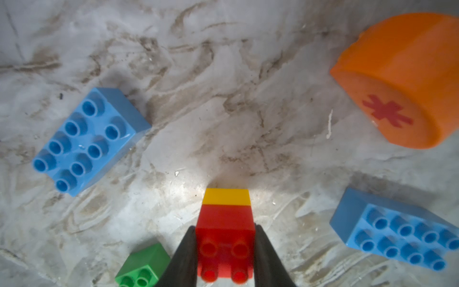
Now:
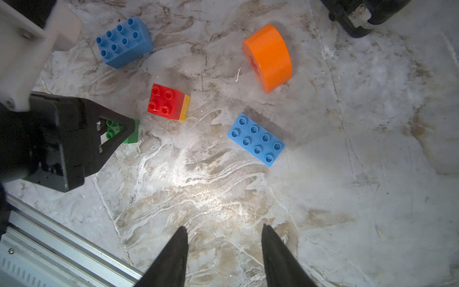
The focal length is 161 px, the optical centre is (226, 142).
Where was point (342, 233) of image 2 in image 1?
out of view
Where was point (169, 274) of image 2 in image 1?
on the gripper
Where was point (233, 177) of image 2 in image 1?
[348, 276]
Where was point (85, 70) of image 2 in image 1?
[43, 201]
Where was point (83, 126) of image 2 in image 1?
moved
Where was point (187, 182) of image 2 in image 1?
out of view
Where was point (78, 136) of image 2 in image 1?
out of view
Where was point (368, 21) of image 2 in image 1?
out of view
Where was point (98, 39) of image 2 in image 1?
[38, 161]
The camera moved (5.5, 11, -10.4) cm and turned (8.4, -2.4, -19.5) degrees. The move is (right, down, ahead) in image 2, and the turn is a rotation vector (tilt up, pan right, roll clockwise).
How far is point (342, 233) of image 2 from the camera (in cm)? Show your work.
Match in image 1: out of view, so can't triangulate
Estimated depth: about 20.4 cm
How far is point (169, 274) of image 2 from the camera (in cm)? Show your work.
Match in image 1: it moves with the camera, so can't triangulate
Estimated depth: about 6.6 cm
